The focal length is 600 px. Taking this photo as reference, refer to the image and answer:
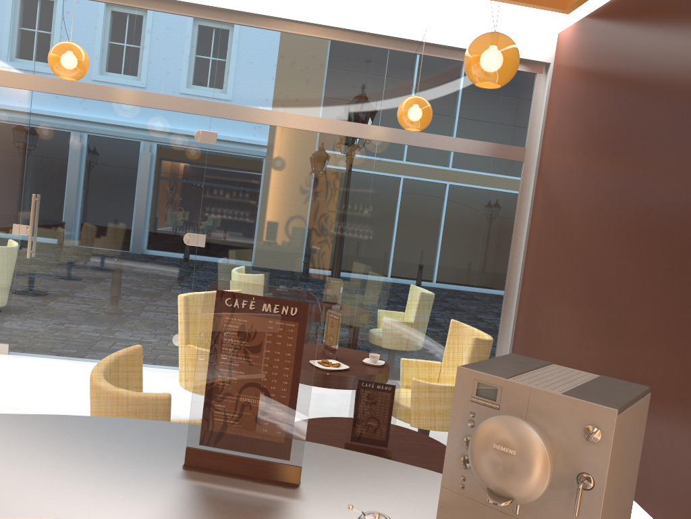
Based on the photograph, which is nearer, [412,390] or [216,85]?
[412,390]

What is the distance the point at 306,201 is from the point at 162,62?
188 centimetres

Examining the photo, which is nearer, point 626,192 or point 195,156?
point 626,192

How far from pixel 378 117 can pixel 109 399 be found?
4.47 m

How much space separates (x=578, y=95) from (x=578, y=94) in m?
0.01

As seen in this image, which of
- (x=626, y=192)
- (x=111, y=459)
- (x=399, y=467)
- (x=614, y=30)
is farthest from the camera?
(x=614, y=30)

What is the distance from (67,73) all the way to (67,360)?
2724mm

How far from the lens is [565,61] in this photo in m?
5.78

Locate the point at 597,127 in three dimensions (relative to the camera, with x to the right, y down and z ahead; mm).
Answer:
(2120, -1110, 5034)

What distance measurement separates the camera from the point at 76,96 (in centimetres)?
560

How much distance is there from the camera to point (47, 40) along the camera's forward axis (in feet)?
18.2

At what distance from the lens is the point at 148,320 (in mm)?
5849

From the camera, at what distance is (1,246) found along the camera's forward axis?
564 cm

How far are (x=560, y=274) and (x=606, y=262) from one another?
759mm

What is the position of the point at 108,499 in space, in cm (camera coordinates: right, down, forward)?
(-44, 45, 112)

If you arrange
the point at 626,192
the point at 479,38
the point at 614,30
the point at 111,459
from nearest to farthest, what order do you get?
the point at 111,459
the point at 479,38
the point at 626,192
the point at 614,30

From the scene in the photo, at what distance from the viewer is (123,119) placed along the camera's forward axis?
567cm

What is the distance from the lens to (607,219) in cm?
470

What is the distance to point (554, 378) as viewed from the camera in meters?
1.07

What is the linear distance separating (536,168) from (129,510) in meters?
5.70

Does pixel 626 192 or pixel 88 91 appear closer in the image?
pixel 626 192

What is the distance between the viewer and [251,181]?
5859 millimetres

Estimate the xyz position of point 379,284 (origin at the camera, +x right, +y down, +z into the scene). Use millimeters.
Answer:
(347, 258, 6094)
